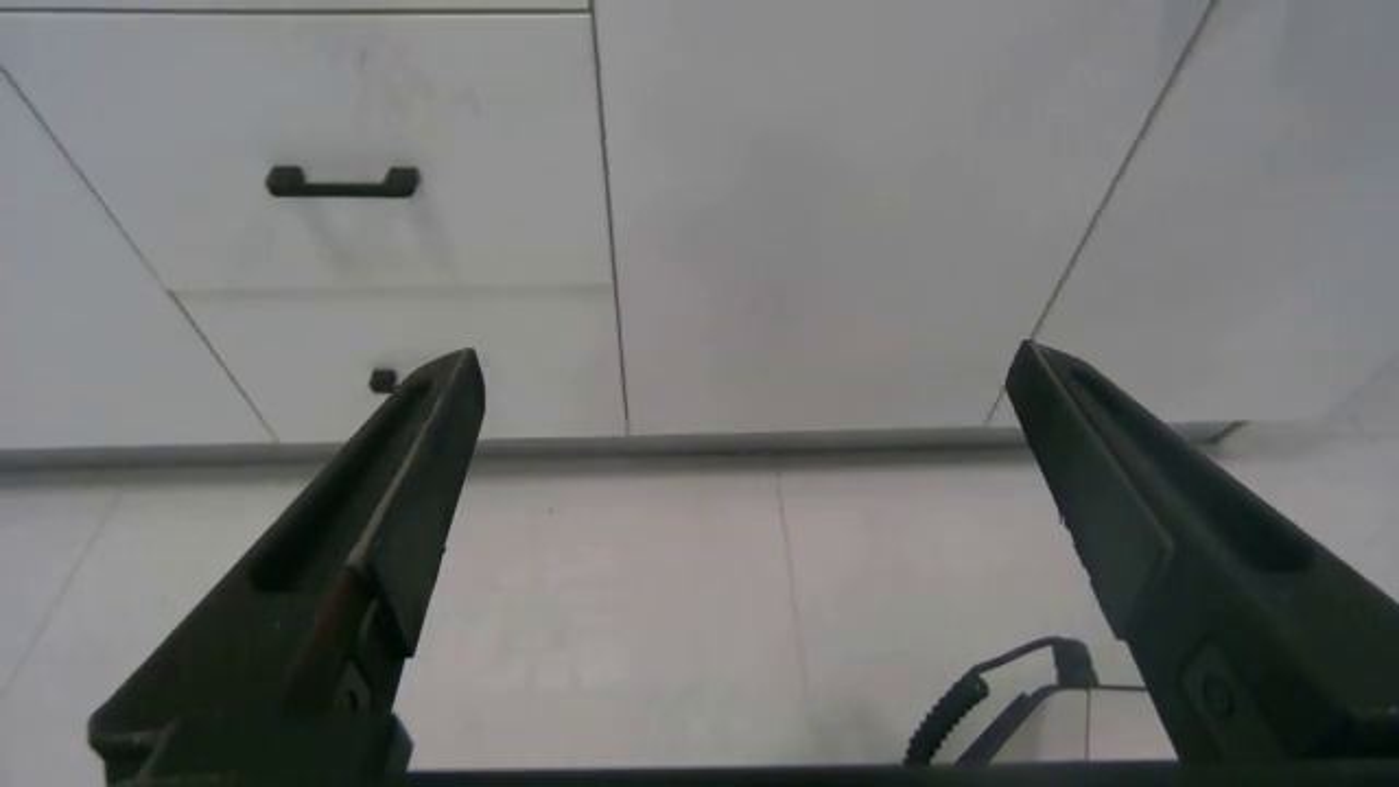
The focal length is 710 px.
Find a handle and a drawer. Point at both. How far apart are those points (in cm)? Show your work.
Handle: pixel (289, 184), depth ≈ 48.3 cm
Drawer: pixel (197, 99), depth ≈ 45.2 cm
Difference across the image ≈ 6.3 cm
Depth difference = 48.3 - 45.2 = 3.1 cm
Distance = √(difference across the image² + depth difference²) = √(6.3² + 3.1²) = 7.0 cm
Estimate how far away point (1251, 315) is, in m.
0.66
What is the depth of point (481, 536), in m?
0.78
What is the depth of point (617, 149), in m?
0.50
